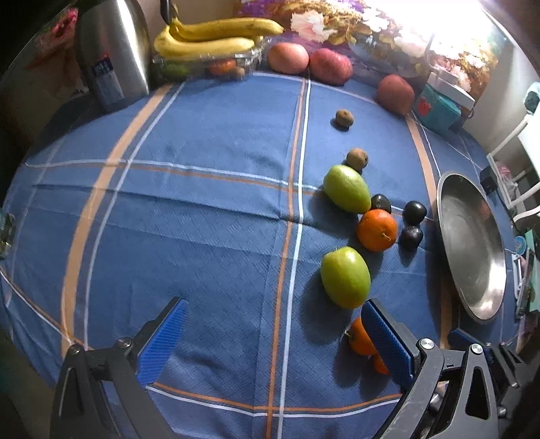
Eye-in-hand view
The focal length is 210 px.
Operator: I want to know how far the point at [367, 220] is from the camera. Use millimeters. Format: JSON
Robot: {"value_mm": 171}
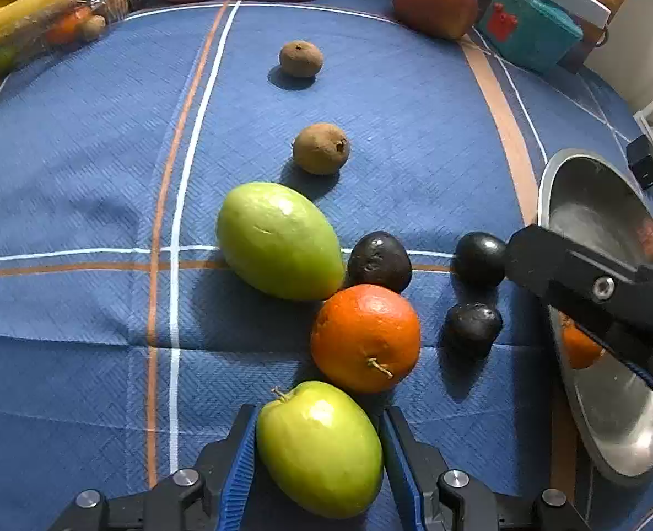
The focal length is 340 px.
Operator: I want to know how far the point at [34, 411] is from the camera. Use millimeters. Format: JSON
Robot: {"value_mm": 97}
